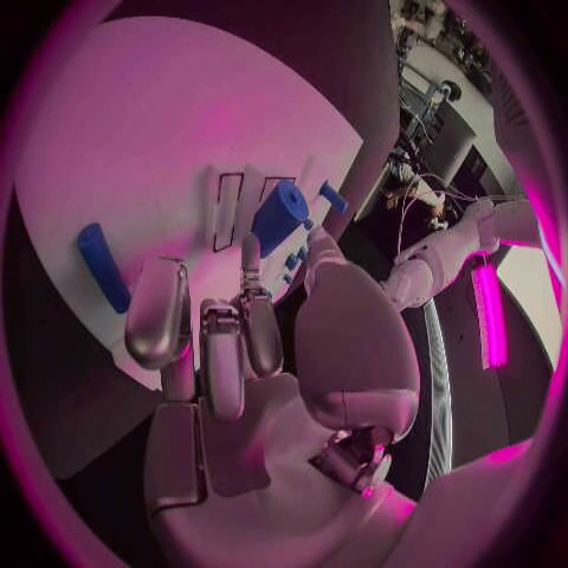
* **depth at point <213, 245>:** 12 cm
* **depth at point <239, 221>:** 12 cm
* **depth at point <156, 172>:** 6 cm
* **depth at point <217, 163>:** 9 cm
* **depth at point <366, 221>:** 230 cm
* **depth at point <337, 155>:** 19 cm
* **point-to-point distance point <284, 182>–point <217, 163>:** 5 cm
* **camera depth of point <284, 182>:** 11 cm
